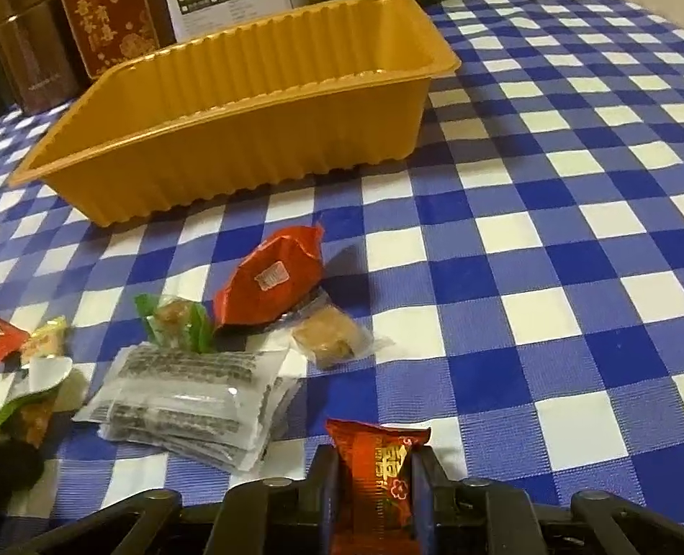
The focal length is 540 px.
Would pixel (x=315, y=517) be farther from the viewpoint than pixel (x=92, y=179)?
No

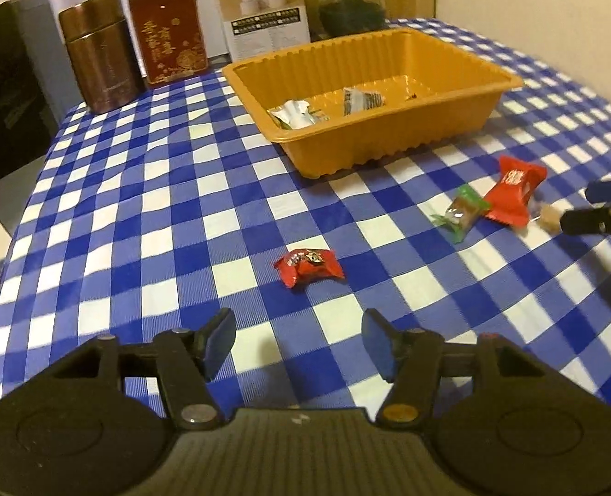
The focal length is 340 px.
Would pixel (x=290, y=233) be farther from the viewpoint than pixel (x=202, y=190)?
No

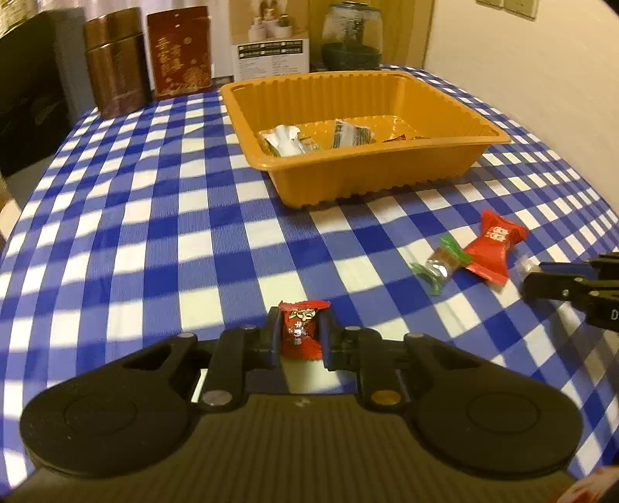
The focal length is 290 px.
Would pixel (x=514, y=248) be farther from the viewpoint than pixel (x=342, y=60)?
No

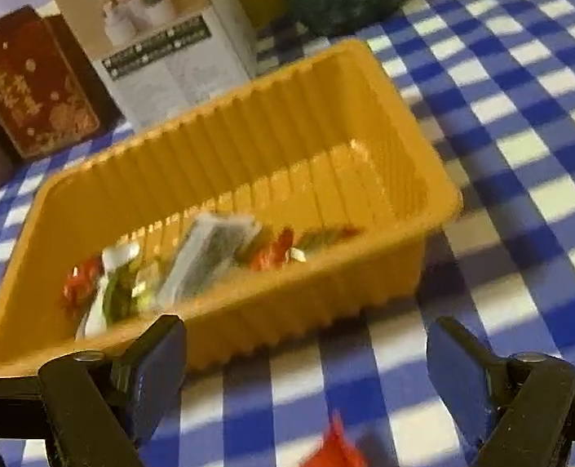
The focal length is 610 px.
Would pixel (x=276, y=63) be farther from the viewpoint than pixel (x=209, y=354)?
Yes

